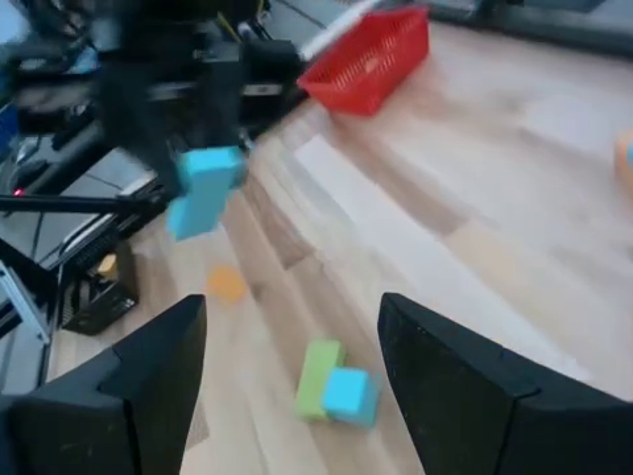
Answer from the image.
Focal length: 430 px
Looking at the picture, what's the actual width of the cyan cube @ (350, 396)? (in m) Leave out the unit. 0.04
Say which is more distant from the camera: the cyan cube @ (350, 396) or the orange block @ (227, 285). orange block
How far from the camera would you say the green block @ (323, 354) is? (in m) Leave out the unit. 0.35
